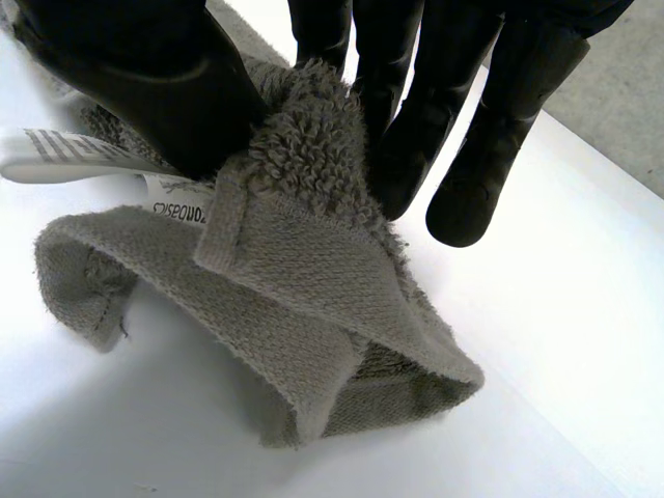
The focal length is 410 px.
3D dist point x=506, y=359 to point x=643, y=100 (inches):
20.9
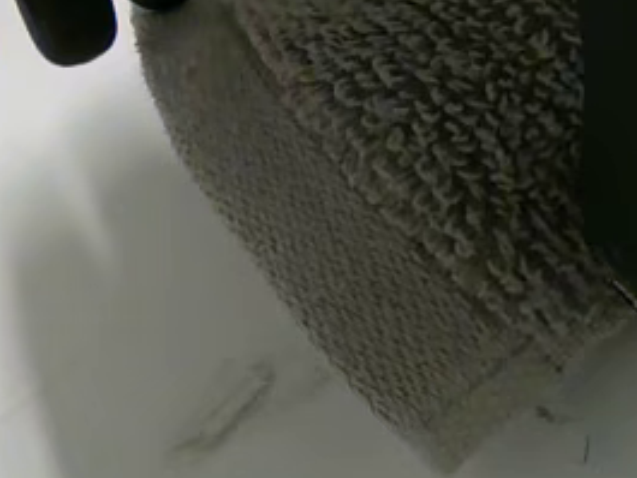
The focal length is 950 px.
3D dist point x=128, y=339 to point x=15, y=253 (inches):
1.9
